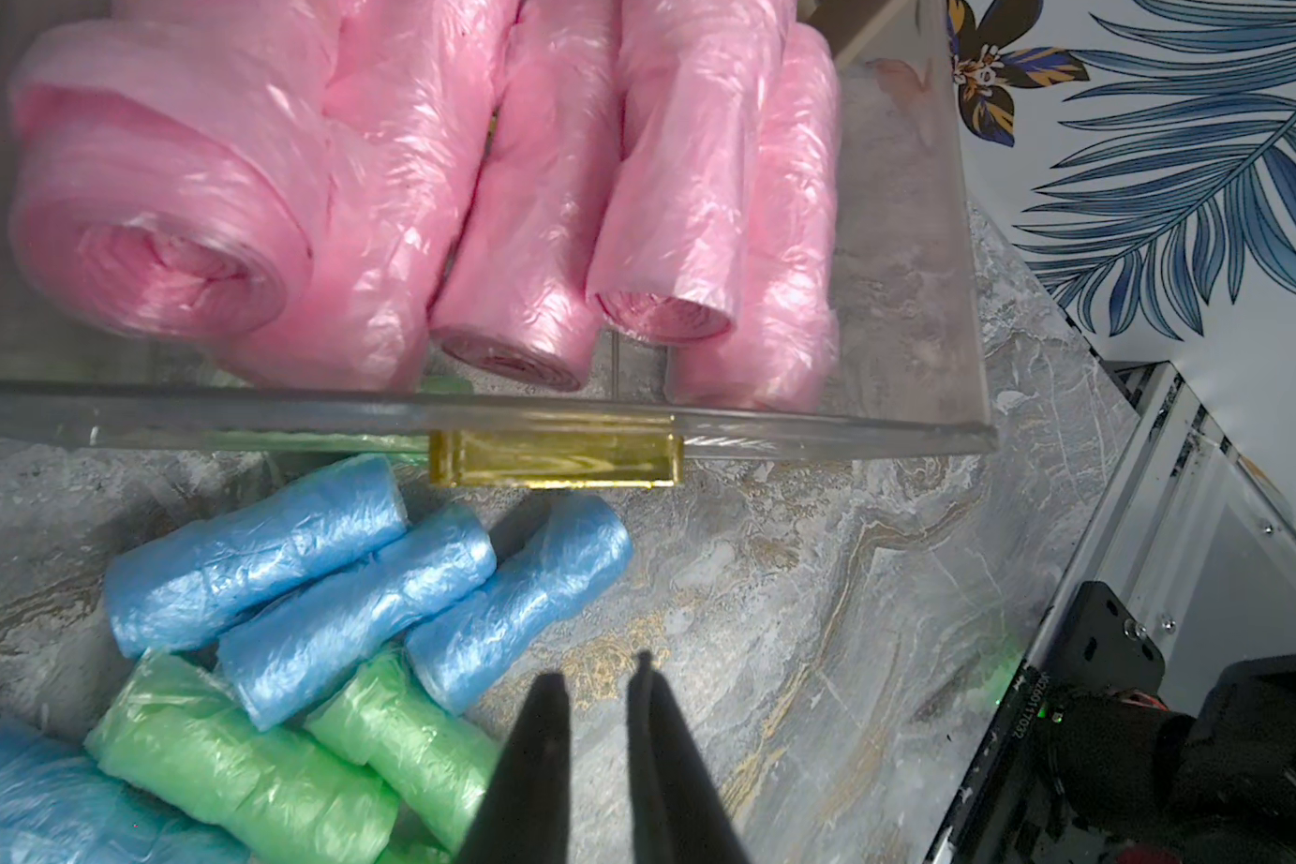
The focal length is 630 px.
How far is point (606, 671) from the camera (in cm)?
30.1
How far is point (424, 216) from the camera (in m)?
0.130
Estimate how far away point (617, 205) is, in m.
0.130
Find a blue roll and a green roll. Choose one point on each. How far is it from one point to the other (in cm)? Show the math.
Blue roll: pixel (183, 588), depth ~ 22.5 cm
Green roll: pixel (308, 811), depth ~ 22.4 cm
Difference across the image ~ 8.7 cm
Depth difference = 22.5 - 22.4 = 0.1 cm
Total distance = sqrt(difference across the image**2 + depth difference**2) = sqrt(8.7**2 + 0.1**2) = 8.7 cm
